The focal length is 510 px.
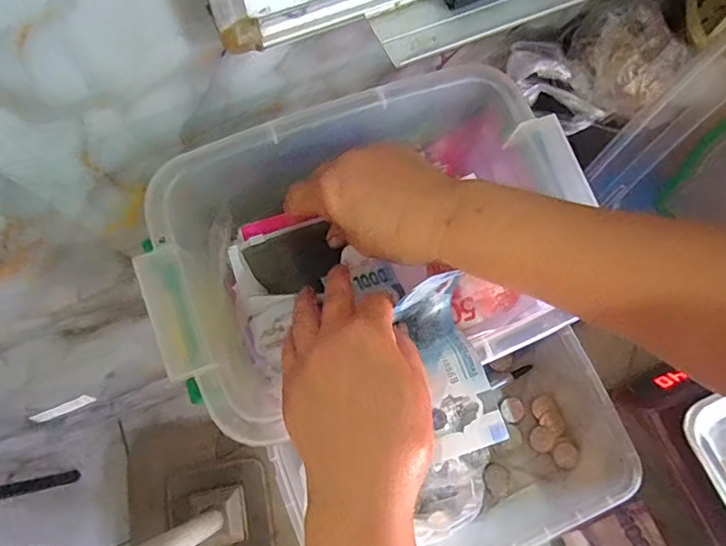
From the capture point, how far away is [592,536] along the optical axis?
17.12 inches

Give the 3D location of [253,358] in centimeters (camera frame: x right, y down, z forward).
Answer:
(-8.0, 6.3, 38.1)

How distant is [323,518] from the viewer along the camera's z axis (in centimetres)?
24.6

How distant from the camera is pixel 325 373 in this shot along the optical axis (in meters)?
0.277

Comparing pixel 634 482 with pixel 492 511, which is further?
pixel 492 511

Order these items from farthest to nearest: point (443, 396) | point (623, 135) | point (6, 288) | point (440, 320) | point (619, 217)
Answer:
point (6, 288) > point (623, 135) > point (440, 320) > point (443, 396) > point (619, 217)

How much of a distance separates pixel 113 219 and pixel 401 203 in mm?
256

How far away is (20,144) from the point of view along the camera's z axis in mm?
324

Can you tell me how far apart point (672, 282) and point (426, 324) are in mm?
155

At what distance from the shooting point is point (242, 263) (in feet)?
1.341

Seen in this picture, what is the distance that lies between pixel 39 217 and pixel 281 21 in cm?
24.6

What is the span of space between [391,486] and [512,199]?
0.170 metres

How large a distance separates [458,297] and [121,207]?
27.8cm

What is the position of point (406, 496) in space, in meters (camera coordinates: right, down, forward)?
(0.021, 0.108, 0.247)

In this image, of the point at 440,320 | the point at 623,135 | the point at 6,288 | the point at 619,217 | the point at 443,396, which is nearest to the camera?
the point at 619,217

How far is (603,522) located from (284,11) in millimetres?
464

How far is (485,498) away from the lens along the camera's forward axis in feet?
1.455

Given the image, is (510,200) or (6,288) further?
(6,288)

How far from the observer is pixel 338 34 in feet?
1.183

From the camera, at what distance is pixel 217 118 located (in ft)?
1.258

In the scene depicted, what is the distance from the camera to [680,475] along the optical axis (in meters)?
0.399

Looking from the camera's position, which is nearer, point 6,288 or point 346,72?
point 346,72

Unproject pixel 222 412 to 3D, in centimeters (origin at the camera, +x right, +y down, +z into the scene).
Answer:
(-8.4, 8.3, 31.0)
